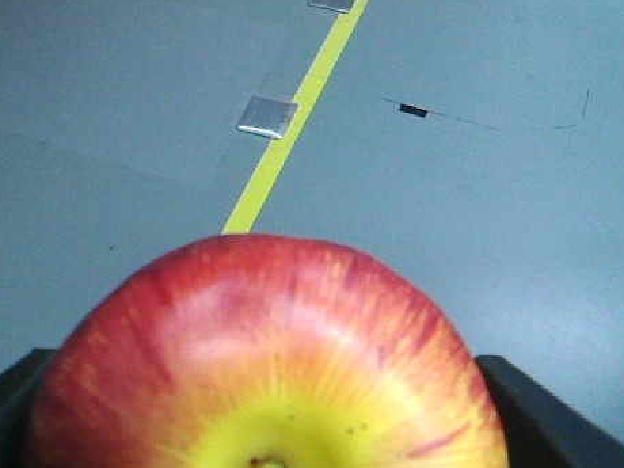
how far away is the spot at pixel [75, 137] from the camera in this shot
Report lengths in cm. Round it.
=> 157 cm.
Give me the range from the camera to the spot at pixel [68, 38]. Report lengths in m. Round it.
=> 1.76 m or so.
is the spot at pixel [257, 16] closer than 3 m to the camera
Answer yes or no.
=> yes
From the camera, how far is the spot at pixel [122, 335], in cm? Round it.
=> 9 cm from the camera.
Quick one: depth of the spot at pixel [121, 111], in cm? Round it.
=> Depth: 160 cm.
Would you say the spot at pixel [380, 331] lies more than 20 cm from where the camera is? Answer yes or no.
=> no
